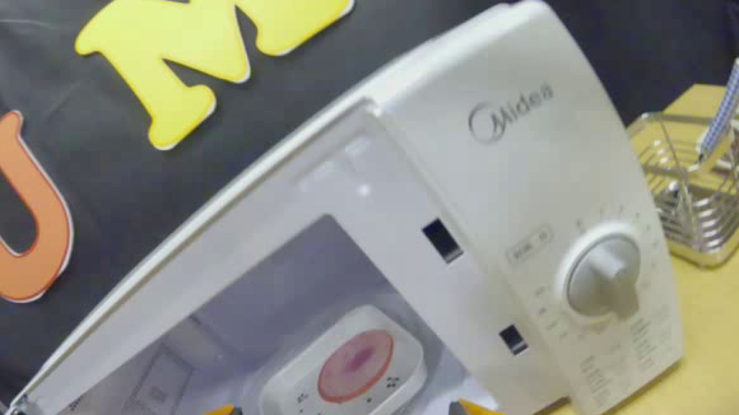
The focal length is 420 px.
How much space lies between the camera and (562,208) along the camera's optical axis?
14.7cm

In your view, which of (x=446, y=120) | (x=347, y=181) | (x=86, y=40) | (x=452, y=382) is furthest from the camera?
(x=86, y=40)

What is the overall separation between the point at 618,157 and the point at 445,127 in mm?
75

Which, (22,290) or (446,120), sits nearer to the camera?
(446,120)

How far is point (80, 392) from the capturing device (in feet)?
0.602

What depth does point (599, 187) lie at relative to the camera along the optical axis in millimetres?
145

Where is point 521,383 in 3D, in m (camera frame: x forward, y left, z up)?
(0.217, -0.097, -0.119)

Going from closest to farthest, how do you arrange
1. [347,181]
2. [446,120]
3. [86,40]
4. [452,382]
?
1. [446,120]
2. [347,181]
3. [452,382]
4. [86,40]

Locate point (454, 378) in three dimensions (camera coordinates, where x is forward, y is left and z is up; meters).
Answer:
(0.263, -0.063, -0.136)

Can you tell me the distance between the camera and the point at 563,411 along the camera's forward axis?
0.229m

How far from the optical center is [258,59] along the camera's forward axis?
1.665ft

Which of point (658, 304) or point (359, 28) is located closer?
point (658, 304)

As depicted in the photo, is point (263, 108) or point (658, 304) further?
point (263, 108)

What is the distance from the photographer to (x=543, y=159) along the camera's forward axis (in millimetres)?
140

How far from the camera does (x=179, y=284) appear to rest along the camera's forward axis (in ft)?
0.551

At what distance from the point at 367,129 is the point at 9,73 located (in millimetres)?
679

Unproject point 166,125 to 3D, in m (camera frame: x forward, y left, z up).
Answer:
(0.510, 0.277, 0.137)

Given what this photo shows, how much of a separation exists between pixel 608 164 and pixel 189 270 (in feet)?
0.602

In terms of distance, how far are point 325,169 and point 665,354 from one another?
229mm

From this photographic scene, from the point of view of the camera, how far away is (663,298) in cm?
16.9

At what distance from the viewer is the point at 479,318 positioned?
0.637 ft

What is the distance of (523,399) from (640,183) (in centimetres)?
17.0

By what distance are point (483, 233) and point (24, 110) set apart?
0.681 meters
